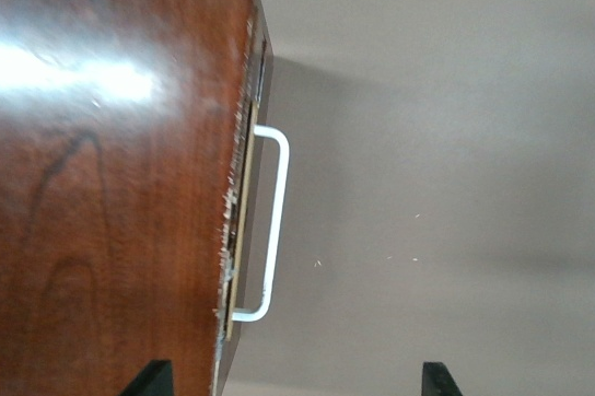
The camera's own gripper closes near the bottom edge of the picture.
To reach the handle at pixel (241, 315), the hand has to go left.
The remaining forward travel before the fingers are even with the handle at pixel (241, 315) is 202mm.
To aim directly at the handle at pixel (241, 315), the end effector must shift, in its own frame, down.
